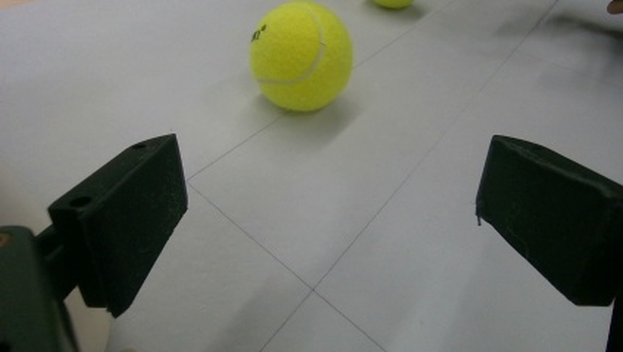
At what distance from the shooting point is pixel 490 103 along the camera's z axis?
0.244m

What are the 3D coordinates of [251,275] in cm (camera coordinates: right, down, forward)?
(-2.6, 4.4, 14.1)

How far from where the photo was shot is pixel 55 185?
16.5 centimetres

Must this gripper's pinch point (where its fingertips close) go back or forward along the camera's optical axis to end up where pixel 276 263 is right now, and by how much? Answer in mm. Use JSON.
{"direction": "forward", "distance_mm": 38}

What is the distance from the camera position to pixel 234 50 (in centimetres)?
27.1

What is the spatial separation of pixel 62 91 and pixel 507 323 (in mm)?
295

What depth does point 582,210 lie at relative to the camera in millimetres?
63

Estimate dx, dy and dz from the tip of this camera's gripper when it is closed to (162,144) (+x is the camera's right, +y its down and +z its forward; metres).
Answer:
(-0.044, -0.004, -0.024)

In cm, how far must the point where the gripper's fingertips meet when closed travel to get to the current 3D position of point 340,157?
8.8

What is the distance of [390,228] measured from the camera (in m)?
0.163

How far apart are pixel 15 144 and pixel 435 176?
0.803 ft

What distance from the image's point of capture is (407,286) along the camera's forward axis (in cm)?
14.2

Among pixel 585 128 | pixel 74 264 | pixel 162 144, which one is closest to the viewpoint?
pixel 74 264

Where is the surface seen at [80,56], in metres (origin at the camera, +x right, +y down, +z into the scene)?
(-0.183, -0.095, 0.250)

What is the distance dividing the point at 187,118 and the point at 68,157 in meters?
0.069

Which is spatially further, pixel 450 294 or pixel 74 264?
pixel 450 294

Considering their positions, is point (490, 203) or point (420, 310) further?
point (420, 310)

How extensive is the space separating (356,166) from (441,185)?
0.165ft

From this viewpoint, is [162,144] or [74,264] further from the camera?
[162,144]

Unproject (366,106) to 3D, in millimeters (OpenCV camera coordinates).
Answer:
(40, -51, 231)

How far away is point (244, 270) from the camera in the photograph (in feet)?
0.466

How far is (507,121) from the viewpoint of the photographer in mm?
231

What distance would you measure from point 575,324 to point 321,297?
0.110 meters

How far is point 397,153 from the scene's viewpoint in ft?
0.657

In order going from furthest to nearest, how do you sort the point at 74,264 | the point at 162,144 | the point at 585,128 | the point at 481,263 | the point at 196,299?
1. the point at 585,128
2. the point at 481,263
3. the point at 196,299
4. the point at 162,144
5. the point at 74,264

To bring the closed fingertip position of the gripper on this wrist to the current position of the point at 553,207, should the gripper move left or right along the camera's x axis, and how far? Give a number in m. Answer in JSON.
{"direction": "right", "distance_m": 0.049}

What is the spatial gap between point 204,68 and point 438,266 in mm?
217
